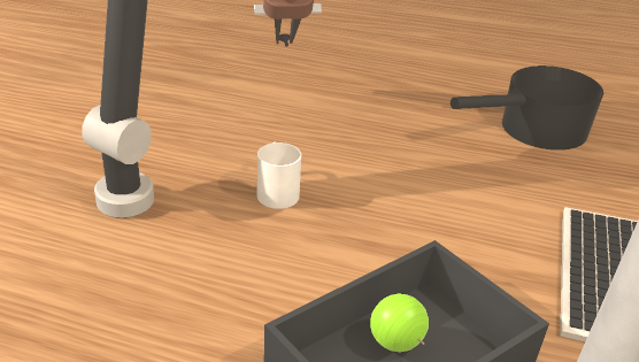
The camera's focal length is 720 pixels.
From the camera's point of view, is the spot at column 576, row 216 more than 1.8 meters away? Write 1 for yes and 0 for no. 0
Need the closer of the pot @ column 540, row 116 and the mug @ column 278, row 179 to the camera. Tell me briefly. The mug, it seems.
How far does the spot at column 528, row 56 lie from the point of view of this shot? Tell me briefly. The camera is 1.77 meters from the spot at column 528, row 56.
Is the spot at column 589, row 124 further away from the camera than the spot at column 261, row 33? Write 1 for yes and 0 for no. 0
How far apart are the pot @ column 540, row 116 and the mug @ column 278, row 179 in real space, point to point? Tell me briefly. Around 0.53 meters.
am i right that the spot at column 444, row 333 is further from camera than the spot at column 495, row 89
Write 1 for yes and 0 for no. 0
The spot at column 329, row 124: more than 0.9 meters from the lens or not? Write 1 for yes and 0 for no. 1
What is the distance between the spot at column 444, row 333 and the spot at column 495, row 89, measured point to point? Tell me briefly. Around 0.78 meters, point to point.
